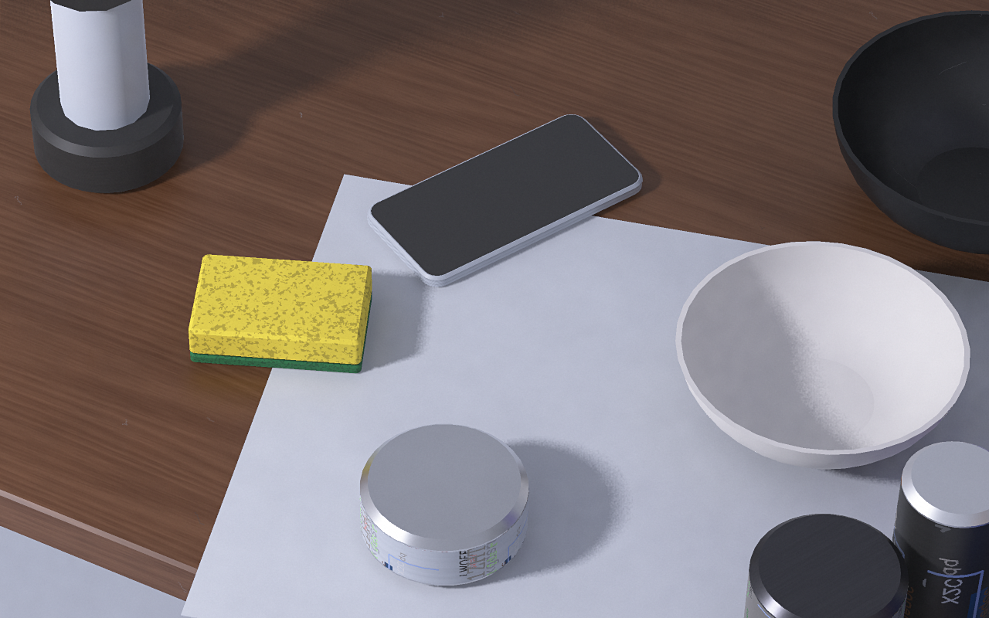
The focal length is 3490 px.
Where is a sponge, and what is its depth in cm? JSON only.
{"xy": [280, 314], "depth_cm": 184.6}
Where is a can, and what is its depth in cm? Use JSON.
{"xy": [443, 504], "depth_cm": 174.1}
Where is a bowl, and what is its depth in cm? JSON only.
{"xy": [822, 353], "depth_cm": 186.0}
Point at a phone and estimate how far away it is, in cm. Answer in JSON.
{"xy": [504, 200], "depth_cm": 193.2}
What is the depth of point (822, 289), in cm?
186.6
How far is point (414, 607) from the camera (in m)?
1.740
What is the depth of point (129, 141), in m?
1.923
